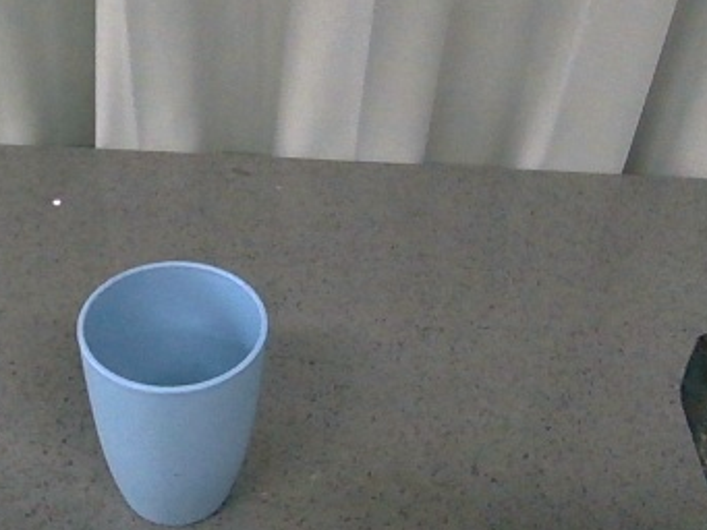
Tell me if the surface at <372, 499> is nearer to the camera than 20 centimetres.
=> nope
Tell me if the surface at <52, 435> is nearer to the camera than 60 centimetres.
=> yep
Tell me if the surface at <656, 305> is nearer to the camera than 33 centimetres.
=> nope
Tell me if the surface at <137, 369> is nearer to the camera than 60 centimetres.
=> yep
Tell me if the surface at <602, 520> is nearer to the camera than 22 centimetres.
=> nope
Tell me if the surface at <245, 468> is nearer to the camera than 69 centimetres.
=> yep
